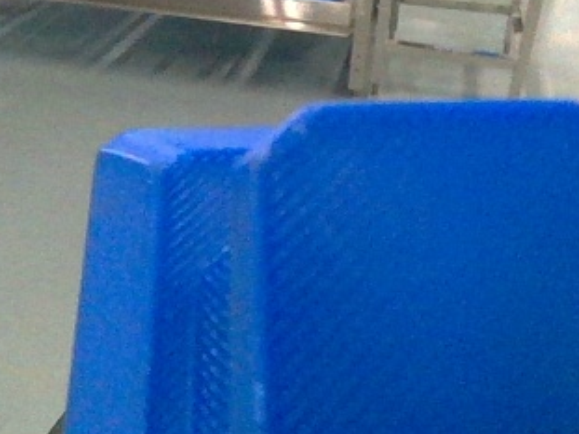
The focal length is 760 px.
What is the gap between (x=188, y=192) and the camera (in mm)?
77

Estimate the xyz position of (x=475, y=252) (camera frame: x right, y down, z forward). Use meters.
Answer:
(0.015, 0.003, 0.062)

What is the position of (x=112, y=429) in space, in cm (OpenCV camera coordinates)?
(-1.7, 2.0, 7.2)

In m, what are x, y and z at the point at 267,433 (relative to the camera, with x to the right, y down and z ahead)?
(-0.002, 0.015, 0.053)

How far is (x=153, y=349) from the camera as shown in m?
0.071

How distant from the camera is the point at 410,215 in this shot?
0.204 ft

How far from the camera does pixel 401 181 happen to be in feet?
0.207

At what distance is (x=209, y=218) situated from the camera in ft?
0.246

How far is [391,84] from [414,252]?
8.910 ft

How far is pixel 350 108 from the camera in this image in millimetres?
65

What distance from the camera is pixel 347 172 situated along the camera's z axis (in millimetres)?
62

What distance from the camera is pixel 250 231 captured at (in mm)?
60

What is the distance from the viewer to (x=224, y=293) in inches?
2.72
